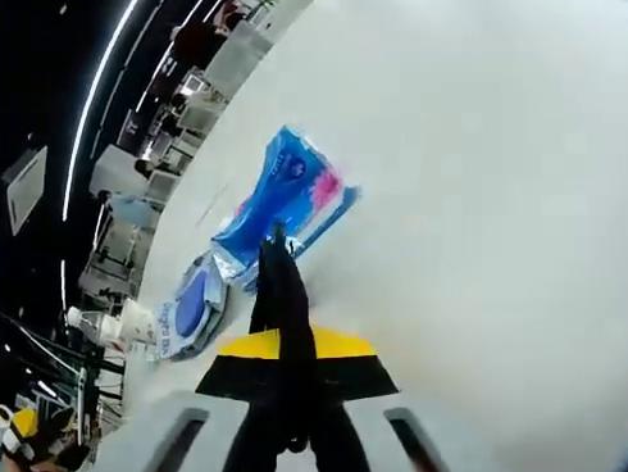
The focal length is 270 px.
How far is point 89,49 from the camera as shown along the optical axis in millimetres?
2013

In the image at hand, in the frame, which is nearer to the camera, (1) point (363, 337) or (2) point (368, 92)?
(1) point (363, 337)

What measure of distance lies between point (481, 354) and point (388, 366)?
0.141 feet

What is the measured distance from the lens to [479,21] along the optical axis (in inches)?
4.85

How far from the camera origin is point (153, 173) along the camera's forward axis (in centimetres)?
261.6

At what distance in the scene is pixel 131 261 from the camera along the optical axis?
14.477 ft

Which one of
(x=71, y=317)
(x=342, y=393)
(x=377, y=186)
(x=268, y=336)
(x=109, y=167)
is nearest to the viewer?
(x=342, y=393)

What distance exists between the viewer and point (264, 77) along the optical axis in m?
0.573

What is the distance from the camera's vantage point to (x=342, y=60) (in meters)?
0.270

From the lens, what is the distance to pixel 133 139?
9.604ft

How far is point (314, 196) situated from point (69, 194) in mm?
5905

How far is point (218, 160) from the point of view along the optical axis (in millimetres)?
557

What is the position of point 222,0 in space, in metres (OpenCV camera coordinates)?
(-1.815, -4.866, 3.789)

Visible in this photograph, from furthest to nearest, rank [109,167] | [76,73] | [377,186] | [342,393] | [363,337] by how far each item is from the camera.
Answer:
[109,167], [76,73], [377,186], [363,337], [342,393]

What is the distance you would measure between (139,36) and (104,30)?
5.283ft

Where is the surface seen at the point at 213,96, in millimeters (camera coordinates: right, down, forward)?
(-1081, -1503, 2514)

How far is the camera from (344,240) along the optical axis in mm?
167

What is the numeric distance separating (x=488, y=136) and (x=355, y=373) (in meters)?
0.122

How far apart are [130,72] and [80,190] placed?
272.3 centimetres

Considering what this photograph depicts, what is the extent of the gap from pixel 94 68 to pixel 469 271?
465.2cm

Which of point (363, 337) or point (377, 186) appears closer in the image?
point (363, 337)

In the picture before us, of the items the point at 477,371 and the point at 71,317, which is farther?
the point at 71,317

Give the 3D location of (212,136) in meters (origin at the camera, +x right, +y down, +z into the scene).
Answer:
(-0.341, -0.332, 0.820)
